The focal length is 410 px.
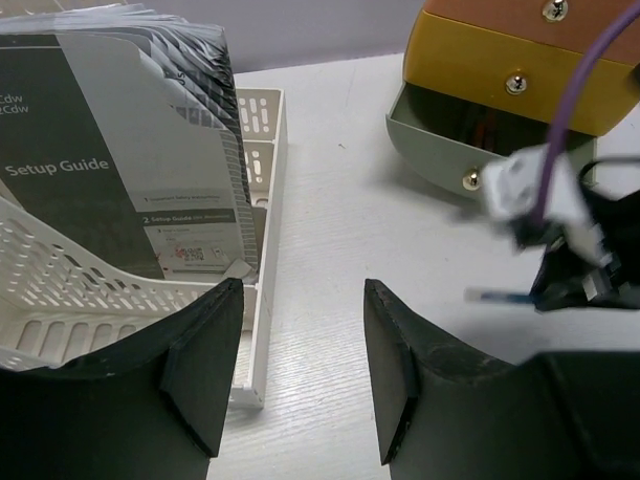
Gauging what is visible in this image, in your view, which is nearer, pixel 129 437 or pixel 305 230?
pixel 129 437

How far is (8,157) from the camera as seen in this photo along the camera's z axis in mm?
297

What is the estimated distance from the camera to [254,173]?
0.468 meters

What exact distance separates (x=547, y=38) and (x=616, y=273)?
0.776 feet

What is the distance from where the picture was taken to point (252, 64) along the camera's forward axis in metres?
0.622

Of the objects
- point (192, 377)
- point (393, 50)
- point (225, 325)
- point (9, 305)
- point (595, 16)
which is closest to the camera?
point (192, 377)

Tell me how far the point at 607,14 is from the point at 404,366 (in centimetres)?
40.7

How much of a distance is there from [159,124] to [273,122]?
0.245 meters

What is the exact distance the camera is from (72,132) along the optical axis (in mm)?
284

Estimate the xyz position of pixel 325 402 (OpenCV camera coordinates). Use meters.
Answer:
(0.005, 0.150, 0.378)

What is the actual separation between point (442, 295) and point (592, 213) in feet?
0.622

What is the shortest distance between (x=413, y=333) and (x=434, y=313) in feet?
1.156

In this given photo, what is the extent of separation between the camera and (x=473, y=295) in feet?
1.439

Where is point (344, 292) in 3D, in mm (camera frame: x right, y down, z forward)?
(25, 56, 435)

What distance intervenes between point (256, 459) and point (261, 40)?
1.763ft

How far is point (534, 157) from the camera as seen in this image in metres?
0.241

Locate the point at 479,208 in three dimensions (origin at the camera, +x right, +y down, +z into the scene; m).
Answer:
(0.192, -0.039, 0.496)

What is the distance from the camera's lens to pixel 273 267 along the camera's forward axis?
42.3cm

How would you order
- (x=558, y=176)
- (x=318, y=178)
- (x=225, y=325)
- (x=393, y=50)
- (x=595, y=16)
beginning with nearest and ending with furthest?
1. (x=225, y=325)
2. (x=558, y=176)
3. (x=595, y=16)
4. (x=318, y=178)
5. (x=393, y=50)

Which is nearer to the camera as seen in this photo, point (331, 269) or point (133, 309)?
point (133, 309)

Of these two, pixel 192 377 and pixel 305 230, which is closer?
pixel 192 377

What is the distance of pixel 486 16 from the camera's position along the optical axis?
0.375 meters

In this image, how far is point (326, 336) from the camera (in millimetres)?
410
